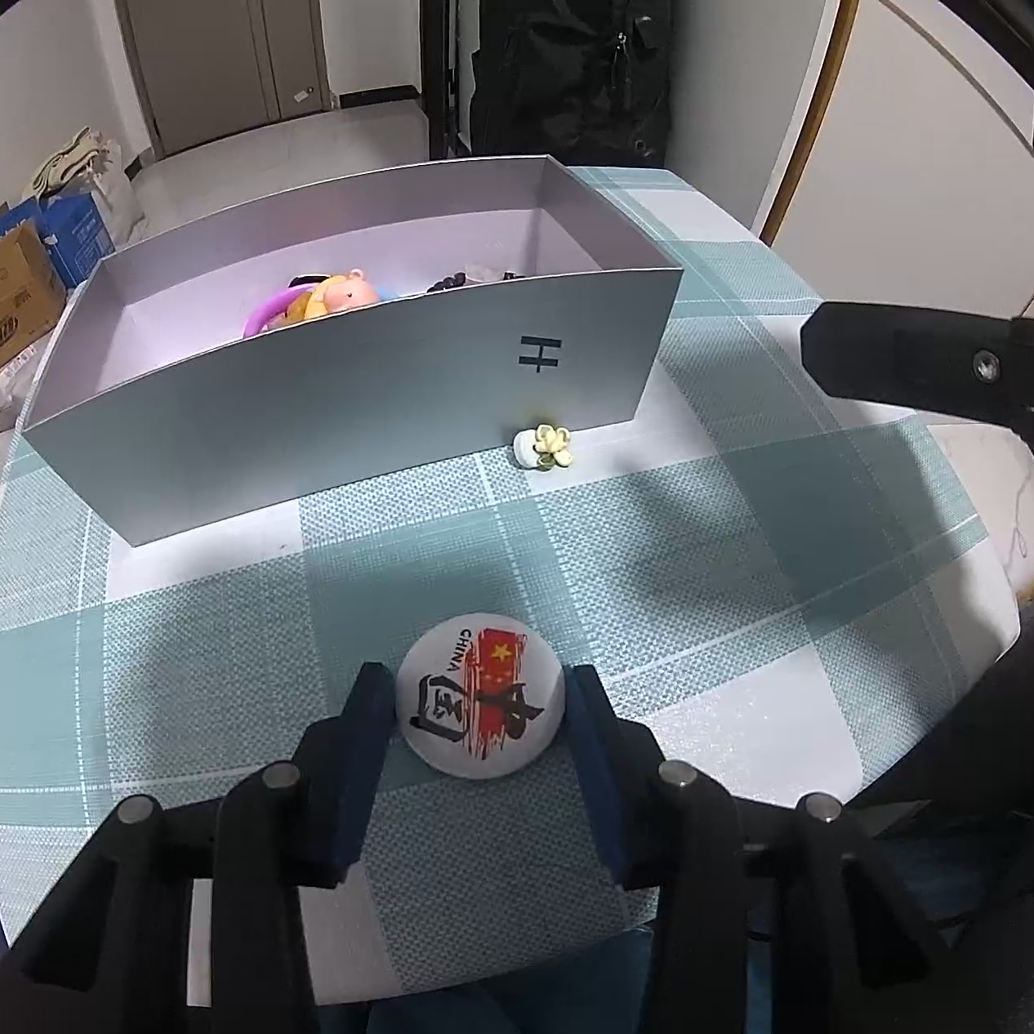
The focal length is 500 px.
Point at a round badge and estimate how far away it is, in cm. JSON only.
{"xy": [478, 694], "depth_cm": 10.9}
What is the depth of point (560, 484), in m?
0.15
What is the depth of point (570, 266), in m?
0.17
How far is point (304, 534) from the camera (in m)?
0.14
